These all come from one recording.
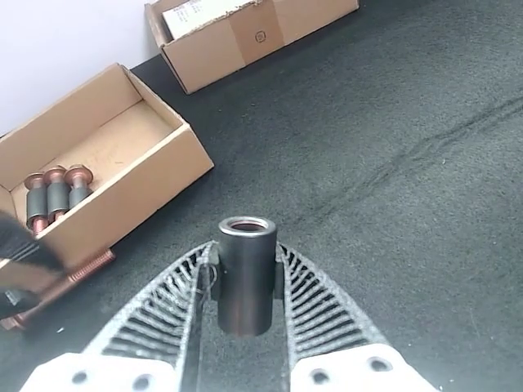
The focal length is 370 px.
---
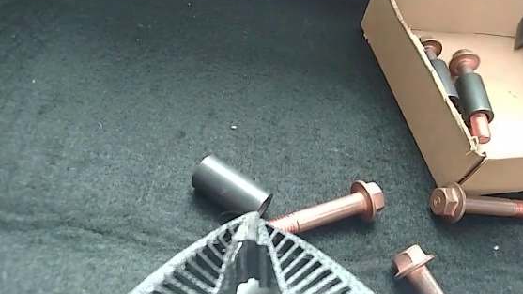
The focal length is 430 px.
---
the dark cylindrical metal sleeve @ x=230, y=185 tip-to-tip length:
34 mm.
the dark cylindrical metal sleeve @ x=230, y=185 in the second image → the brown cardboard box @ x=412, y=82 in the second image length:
129 mm.
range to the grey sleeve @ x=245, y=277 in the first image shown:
119 mm.
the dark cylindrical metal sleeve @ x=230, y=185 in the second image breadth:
17 mm.
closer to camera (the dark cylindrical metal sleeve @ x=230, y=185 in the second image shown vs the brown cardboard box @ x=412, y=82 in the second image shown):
The dark cylindrical metal sleeve.
